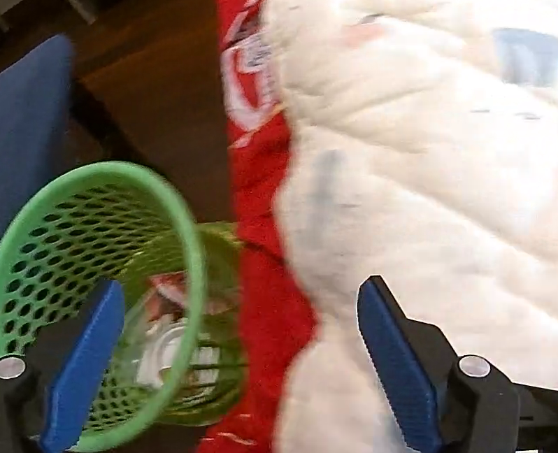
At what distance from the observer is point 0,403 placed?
0.202 feet

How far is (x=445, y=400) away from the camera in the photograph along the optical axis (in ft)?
0.25

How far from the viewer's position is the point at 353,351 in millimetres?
179

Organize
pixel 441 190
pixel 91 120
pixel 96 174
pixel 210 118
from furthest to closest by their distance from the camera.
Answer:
pixel 210 118, pixel 91 120, pixel 96 174, pixel 441 190

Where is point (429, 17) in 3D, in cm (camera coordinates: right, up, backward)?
(8.9, 11.6, -21.4)

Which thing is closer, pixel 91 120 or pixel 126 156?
pixel 91 120

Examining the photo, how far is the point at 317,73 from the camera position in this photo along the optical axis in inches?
9.56

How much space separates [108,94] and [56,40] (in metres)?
0.64

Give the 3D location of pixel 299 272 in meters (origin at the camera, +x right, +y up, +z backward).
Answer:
(0.011, -0.025, -0.227)

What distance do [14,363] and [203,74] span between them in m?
1.12

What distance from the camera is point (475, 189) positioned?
169 mm

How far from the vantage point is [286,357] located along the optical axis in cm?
23.6

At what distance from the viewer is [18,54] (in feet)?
5.20

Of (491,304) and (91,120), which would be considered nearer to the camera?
(491,304)

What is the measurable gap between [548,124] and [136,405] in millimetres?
482

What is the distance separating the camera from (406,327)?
0.09 meters

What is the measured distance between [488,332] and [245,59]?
0.33 metres
